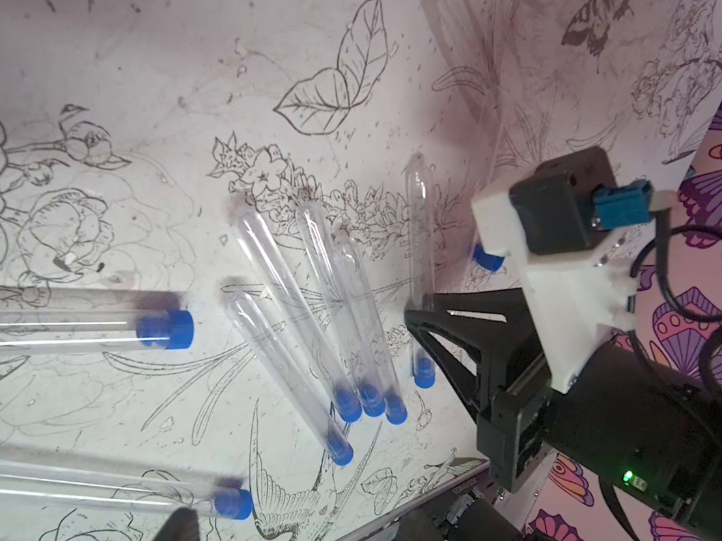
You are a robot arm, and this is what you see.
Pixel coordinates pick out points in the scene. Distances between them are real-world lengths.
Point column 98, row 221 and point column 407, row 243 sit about 17.5 centimeters from each other.
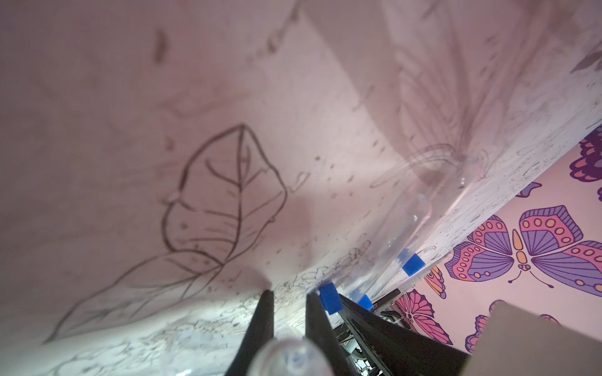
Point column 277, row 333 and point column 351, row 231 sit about 5.0 centimeters from each other.
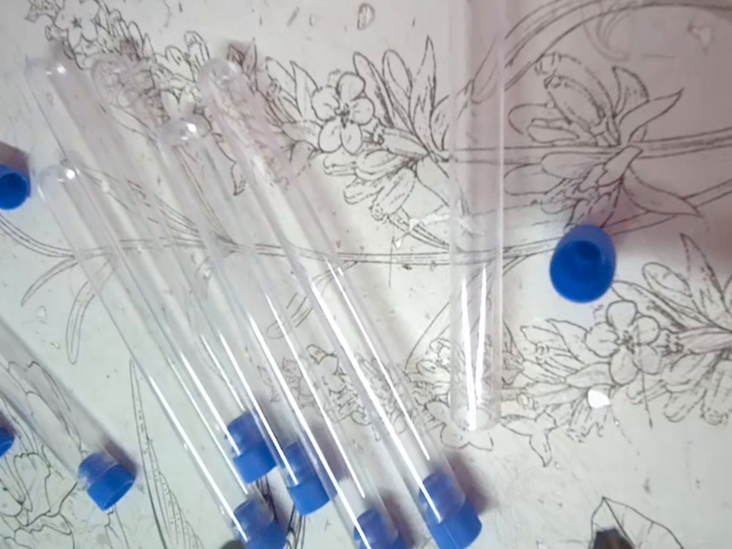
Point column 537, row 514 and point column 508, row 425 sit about 2.9 centimeters from each other.
